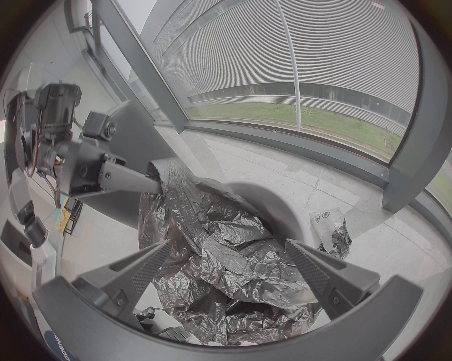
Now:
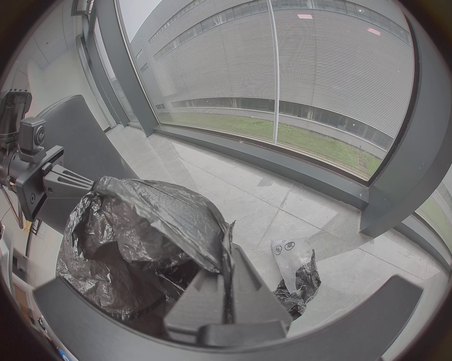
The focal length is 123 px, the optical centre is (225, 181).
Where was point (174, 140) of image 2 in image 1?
[208, 134]
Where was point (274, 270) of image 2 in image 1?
[314, 236]
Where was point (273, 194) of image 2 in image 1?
[308, 175]
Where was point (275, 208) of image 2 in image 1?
[311, 187]
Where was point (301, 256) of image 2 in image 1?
[335, 221]
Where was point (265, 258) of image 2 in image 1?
[306, 228]
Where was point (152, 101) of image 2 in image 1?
[178, 96]
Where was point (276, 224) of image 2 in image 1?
[312, 200]
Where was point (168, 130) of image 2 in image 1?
[200, 125]
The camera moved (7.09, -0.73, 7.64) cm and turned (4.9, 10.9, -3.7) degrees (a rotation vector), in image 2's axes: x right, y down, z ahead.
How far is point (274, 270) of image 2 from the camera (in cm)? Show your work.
In image 1: (314, 236)
Lens distortion: too large to triangulate
Depth by eye ≈ 23.7 cm
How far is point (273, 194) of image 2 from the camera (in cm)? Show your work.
In image 1: (308, 175)
Lens distortion: too large to triangulate
Depth by eye ≈ 37.0 cm
